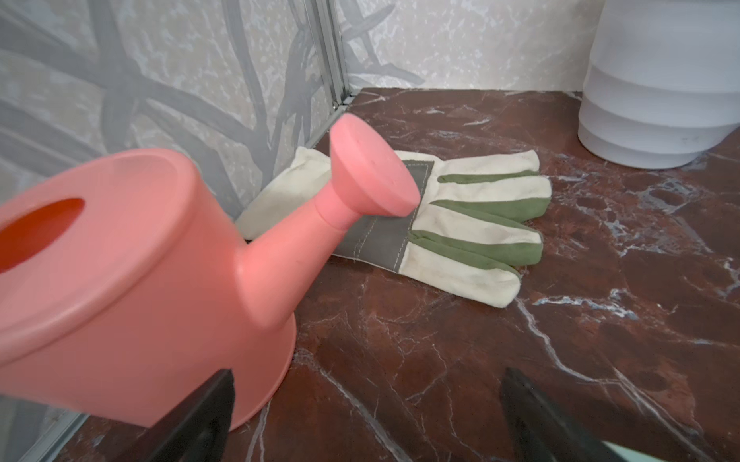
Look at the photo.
(1) Less than 6 cm between the lens and the pink watering can at (x=130, y=284)?
[1] Yes
[2] No
Solution: [2] No
(2) What's the camera-distance offset of the point at (x=333, y=53) beyond the point at (x=99, y=237)?
[1] 33.4 cm
[2] 3.2 cm
[3] 15.3 cm
[4] 7.0 cm
Solution: [1] 33.4 cm
(3) Please estimate how far the pink watering can at (x=130, y=284) lies from the point at (x=333, y=53).
[1] 26.4 cm
[2] 15.8 cm
[3] 44.1 cm
[4] 73.6 cm
Solution: [3] 44.1 cm
(4) Does the point at (x=627, y=136) fall at a range of less than 50 cm from the camera?
[1] Yes
[2] No
Solution: [1] Yes
(5) I'd like to know which is nearer the camera: the point at (x=270, y=346) or the point at (x=128, y=69).
[1] the point at (x=270, y=346)
[2] the point at (x=128, y=69)
Solution: [1] the point at (x=270, y=346)
(6) What distance separates the point at (x=158, y=26) from the camera?
[1] 39.2 cm
[2] 8.6 cm
[3] 14.2 cm
[4] 23.6 cm
Solution: [4] 23.6 cm
